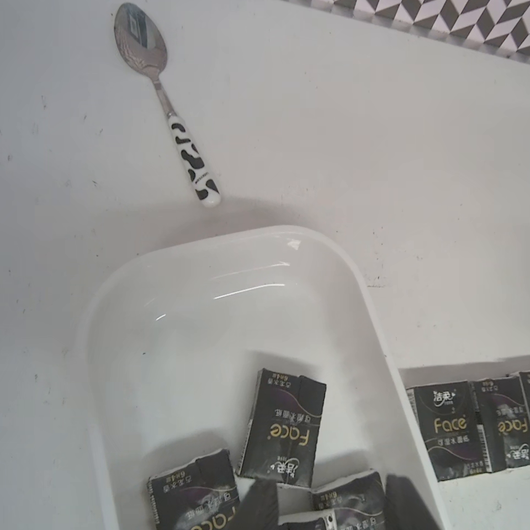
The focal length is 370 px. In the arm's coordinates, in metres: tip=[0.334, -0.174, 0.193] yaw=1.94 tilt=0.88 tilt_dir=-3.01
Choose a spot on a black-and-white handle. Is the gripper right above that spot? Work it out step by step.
Black-and-white handle: pixel (195, 165)
Going straight down, the gripper lands at: (230, 444)
Error right in the picture ≈ -0.042 m
Error up in the picture ≈ 0.196 m
Picture right, in the arm's axes = (cos(yaw), sin(yaw)) = (cos(1.94), sin(1.94)) = (-0.361, 0.933)
Picture up, in the arm's axes = (-sin(yaw), cos(yaw)) = (-0.933, -0.361)
Move = error right × picture right + error up × picture up = -0.042 × (-0.361, 0.933) + 0.196 × (-0.933, -0.361) = (-0.168, -0.110) m
New position = tip + move = (0.334, -0.174) + (-0.168, -0.110) = (0.166, -0.284) m
Distance to move = √((-0.168)² + (-0.110)²) = 0.201 m
Lined up (within 0.02 m)? 0.201 ≥ 0.02, so no
